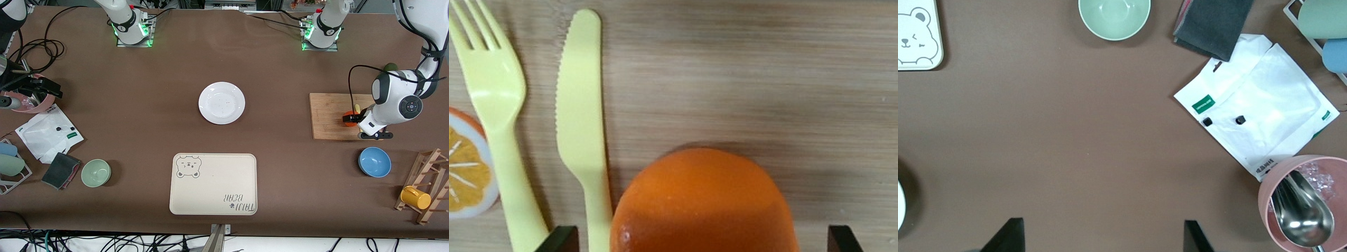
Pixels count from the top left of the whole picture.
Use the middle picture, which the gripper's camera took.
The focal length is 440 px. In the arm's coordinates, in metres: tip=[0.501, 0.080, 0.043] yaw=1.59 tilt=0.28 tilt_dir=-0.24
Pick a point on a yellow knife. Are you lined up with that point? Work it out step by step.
Yellow knife: pixel (583, 136)
Where the gripper would land: (704, 236)
Error right in the image ≈ -0.057 m
Error up in the image ≈ 0.023 m
Image right, in the arm's axes = (cos(yaw), sin(yaw)) = (cos(1.59), sin(1.59)) = (-0.019, 1.000)
Image up, in the arm's axes = (-sin(yaw), cos(yaw)) = (-1.000, -0.019)
Move = error right * image right + error up * image up = -0.057 * (-0.019, 1.000) + 0.023 * (-1.000, -0.019) = (-0.022, -0.057) m
Goal = tip + move = (0.501, 0.080) + (-0.022, -0.057) = (0.479, 0.023) m
Length of the move = sqrt((-0.022)^2 + (-0.057)^2) = 0.061 m
Lined up (within 0.02 m)? 0.061 >= 0.02, so no
